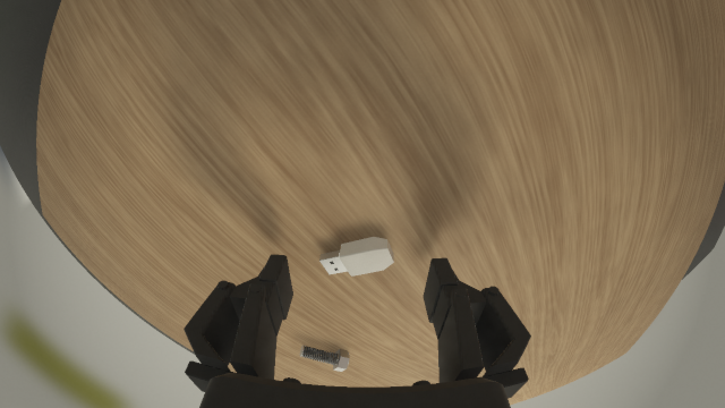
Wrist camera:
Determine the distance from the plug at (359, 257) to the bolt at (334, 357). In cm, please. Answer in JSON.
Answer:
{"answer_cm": 14.1}
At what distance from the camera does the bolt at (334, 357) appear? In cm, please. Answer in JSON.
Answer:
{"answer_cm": 20.2}
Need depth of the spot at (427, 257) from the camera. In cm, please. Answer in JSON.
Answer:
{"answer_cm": 13.1}
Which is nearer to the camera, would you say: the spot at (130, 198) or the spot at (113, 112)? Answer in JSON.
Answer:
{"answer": "spot at (113, 112)"}
